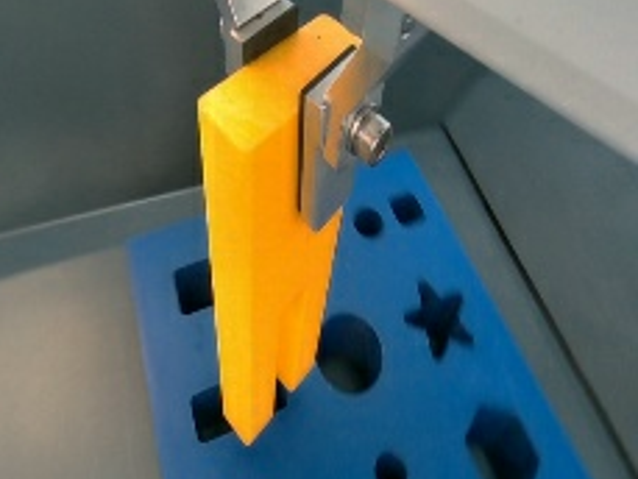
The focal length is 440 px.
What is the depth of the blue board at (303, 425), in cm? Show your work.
Real span ≈ 22.6 cm
Edge pixels: (162, 470), (518, 357)
Apparent span = √((518 − 162)² + (470 − 357)²) = 374 px
Distance from the camera = focal length × real span ÷ apparent span = 440 × 22.6 ÷ 374 = 26.6 cm
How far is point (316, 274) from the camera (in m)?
0.19
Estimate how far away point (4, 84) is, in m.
0.31
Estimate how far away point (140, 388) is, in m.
0.31
